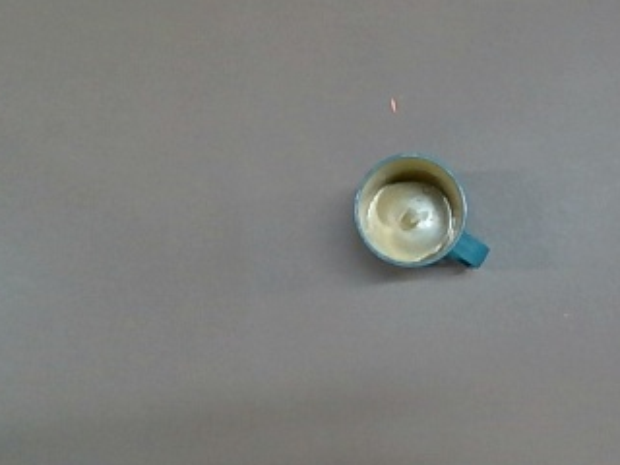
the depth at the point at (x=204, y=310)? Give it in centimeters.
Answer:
65.2 cm
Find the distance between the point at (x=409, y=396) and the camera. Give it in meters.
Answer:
0.619 m
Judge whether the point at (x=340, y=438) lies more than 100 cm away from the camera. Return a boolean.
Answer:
false
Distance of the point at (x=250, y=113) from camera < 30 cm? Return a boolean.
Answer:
false
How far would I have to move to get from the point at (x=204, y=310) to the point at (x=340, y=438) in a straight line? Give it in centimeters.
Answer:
15.8 cm
